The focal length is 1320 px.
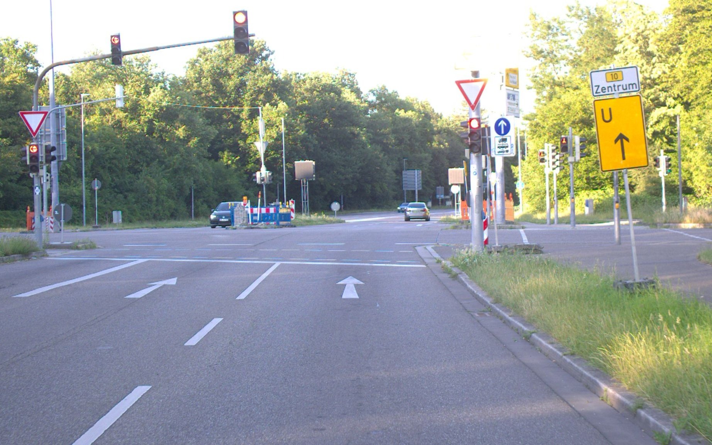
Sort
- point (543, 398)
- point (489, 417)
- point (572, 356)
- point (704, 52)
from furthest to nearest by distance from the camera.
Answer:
point (704, 52) > point (572, 356) > point (543, 398) > point (489, 417)

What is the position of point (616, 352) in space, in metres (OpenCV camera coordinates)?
(2.07, 1.03, 10.56)

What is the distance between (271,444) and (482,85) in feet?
74.3

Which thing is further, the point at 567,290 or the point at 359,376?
the point at 567,290

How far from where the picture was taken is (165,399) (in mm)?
9917

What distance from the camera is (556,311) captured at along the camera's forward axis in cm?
1402

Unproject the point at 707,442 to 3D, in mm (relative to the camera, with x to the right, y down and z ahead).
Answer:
(2037, 1267, 7667)

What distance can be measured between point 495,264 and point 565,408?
13357 millimetres

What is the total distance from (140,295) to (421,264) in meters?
9.23

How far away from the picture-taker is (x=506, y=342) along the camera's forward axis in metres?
13.8

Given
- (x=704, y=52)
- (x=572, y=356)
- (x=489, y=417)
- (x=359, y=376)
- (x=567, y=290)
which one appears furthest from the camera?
(x=704, y=52)

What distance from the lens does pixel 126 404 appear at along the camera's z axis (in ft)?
31.9

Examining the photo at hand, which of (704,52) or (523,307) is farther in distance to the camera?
(704,52)

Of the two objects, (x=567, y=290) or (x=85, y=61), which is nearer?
(x=567, y=290)

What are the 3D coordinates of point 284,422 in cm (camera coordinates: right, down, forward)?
(-48, 134, 891)

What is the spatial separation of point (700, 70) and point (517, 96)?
2471cm

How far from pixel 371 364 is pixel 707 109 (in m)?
69.6

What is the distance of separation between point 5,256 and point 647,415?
23.6m

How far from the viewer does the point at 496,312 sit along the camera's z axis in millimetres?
17555

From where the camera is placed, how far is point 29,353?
1281 cm

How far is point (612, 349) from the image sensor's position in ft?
35.3

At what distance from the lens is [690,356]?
10647 mm

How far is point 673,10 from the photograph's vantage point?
76957 mm
